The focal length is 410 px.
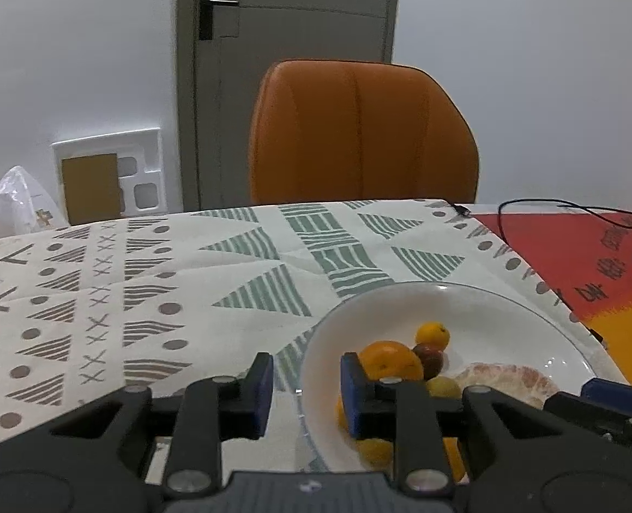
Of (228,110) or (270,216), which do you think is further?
(228,110)

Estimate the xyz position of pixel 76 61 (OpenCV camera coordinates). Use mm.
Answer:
(-915, -756, 1229)

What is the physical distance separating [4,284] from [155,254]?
16.8 centimetres

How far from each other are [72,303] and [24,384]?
0.098 m

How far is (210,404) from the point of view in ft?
0.280

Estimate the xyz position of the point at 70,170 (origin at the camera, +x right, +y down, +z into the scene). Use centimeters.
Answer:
(-98.0, -34.9, 138.6)

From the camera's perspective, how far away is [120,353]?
26.2 cm

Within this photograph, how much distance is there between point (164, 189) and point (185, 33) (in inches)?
25.43

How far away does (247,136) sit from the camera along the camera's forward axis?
1.606 metres

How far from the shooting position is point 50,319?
0.944 feet

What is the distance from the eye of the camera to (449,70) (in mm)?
1257

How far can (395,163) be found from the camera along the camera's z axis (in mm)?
785

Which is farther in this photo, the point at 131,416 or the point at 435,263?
the point at 435,263

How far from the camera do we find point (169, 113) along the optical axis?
4.794ft

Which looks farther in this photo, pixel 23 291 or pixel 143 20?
pixel 143 20

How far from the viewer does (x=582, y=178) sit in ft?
2.694

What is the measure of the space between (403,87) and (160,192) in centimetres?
115.9
